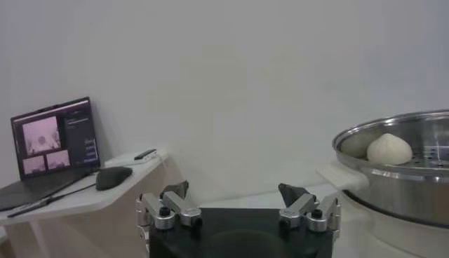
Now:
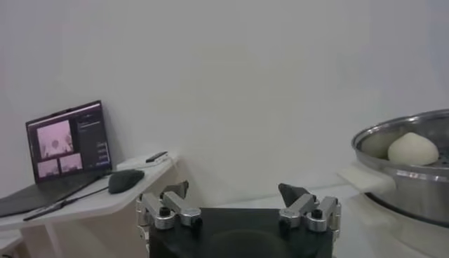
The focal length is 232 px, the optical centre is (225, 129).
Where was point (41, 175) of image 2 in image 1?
[26, 172]
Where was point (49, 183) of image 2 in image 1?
[35, 180]
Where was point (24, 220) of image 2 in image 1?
[8, 217]
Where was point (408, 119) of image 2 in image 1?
[385, 121]
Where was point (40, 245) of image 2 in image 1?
[25, 242]
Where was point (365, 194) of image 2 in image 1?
[343, 191]
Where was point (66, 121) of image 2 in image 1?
[54, 117]
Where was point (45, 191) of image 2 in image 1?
[31, 187]
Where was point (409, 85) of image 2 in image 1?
[390, 88]
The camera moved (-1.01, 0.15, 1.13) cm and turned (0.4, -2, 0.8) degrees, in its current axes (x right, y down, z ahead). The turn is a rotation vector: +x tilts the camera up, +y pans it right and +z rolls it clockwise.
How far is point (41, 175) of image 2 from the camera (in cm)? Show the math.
Same point in image 1: (26, 172)
Lens distortion: small
With the camera's turn undone = (26, 172) rotated by (-0.4, 2, -0.8) degrees = (40, 175)
Shift in x = 40 - 41 = -1 px, too small to triangulate
Depth by eye ≈ 89.0 cm
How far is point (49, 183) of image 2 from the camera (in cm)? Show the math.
Same point in image 1: (35, 180)
Lens distortion: small
With the camera's turn undone = (35, 180) rotated by (-0.4, 2, -0.8) degrees = (49, 183)
Shift in x = 49 - 49 = 0 px, too small to triangulate
Depth by eye ≈ 82.3 cm
